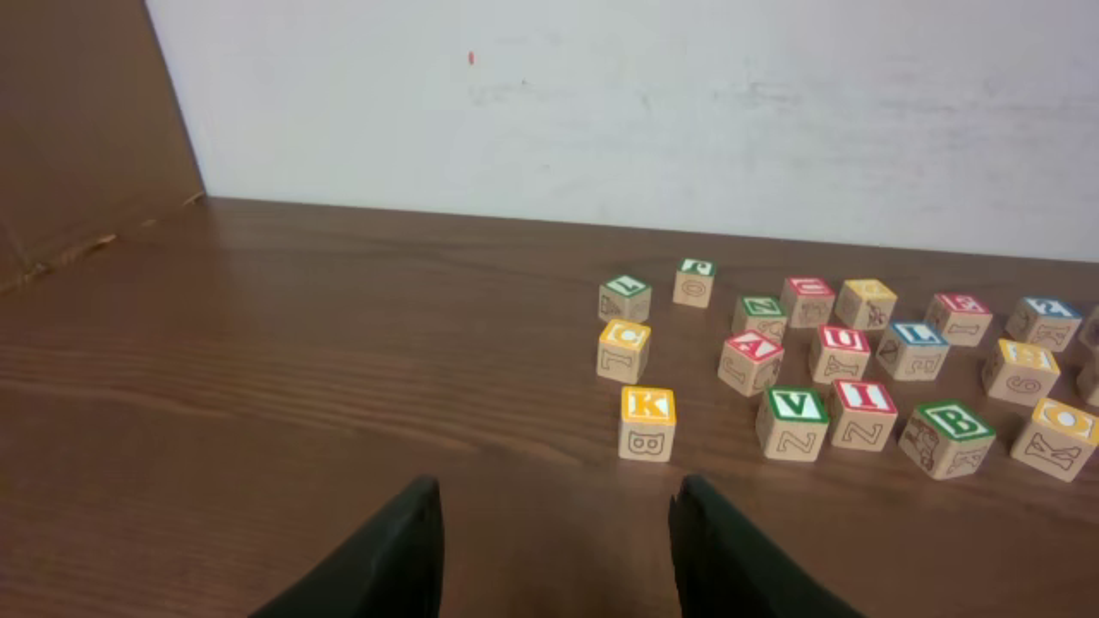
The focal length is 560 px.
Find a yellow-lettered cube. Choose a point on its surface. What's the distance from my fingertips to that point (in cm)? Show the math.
Where the fingertips would meet: at (547, 507), depth ≈ 9.5 cm
Yellow-lettered cube: at (646, 428), depth ≈ 31.0 cm
Forward = object depth − fingertip depth = 31.0 − 9.5 = 21.5 cm
Right of the fingertips ≈ 5.3 cm
Down from the fingertips ≈ 3.2 cm
Total distance = √(forward² + right² + down²) = √(21.5² + 5.3² + 3.2²) = 22.4 cm
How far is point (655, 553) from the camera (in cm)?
27.2
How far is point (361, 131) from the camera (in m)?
0.61
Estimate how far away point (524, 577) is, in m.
0.26
